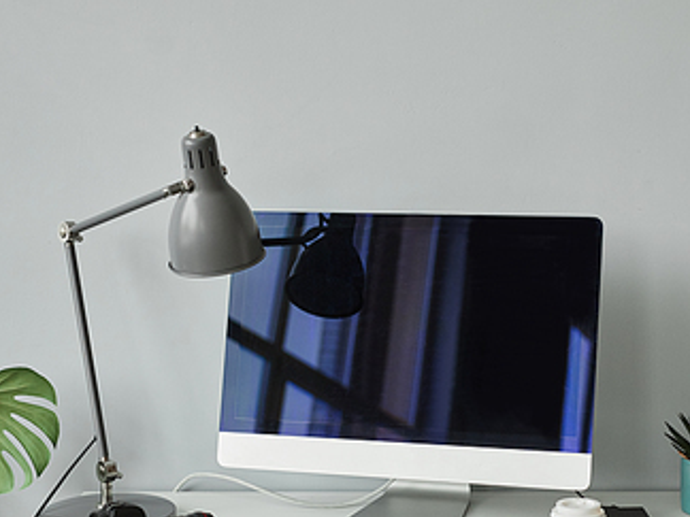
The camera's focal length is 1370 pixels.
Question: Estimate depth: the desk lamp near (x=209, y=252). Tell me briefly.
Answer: The depth of the desk lamp near (x=209, y=252) is 2.08 meters.

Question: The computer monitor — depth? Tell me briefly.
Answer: The distance between the lens and the computer monitor is 2.29 meters.

